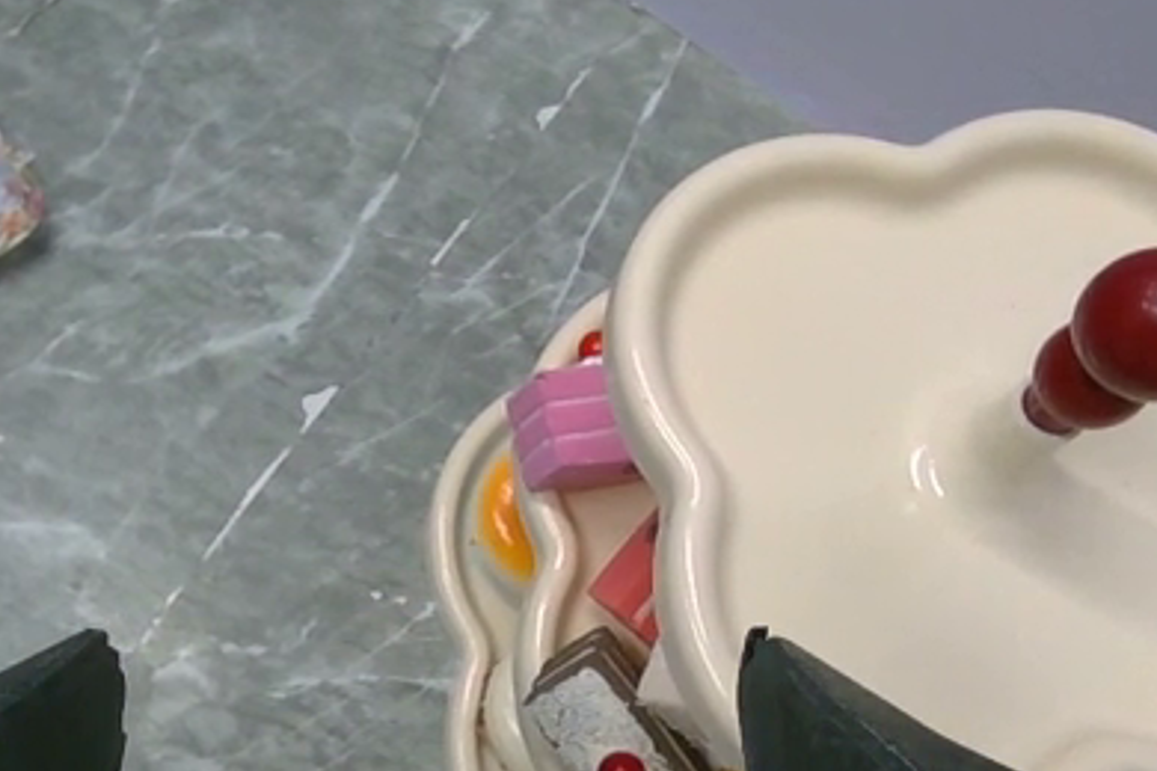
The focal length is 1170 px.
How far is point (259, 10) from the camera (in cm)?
57.3
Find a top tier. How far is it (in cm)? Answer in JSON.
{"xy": [1143, 609], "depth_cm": 27.8}
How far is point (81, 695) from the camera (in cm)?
13.3
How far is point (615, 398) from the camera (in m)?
0.29
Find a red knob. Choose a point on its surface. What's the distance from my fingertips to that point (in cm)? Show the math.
Where the fingertips would meet: pixel (427, 660), depth ~ 14.9 cm
Red knob: pixel (1155, 330), depth ~ 21.7 cm
Ahead = object depth - fingertip depth = 21.7 - 14.9 = 6.8 cm
Right of the fingertips ~ 13.4 cm
Down from the fingertips ~ -5.3 cm
Distance = sqrt(ahead**2 + right**2 + down**2) = sqrt(6.8**2 + 13.4**2 + (-5.3)**2) = 15.9 cm
